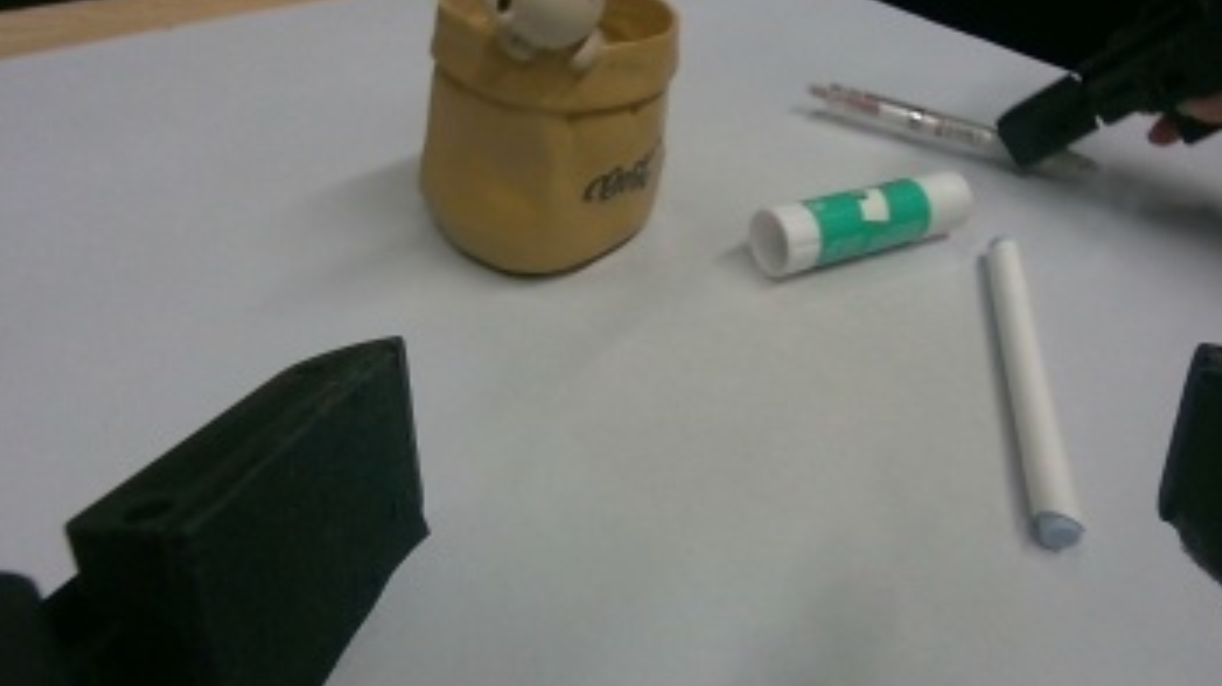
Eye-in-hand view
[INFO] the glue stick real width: 1 inch
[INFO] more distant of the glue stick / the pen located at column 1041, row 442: the glue stick
